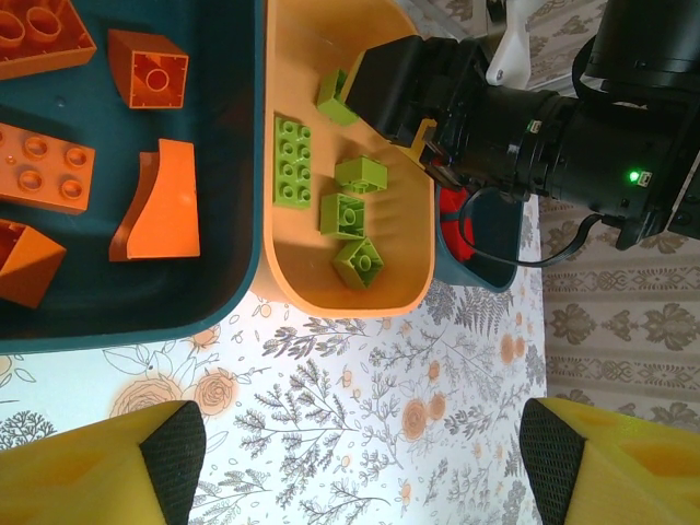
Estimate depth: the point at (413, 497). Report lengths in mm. About 411 millimeters.
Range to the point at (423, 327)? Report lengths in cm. The camera is 44.0 centimeters from the point at (423, 327).
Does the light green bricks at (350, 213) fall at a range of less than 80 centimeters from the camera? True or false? True
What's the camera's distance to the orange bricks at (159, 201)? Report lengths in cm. 22.2 centimeters.
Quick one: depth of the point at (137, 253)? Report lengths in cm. Roughly 21.3 centimeters.
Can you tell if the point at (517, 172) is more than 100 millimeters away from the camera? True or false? True
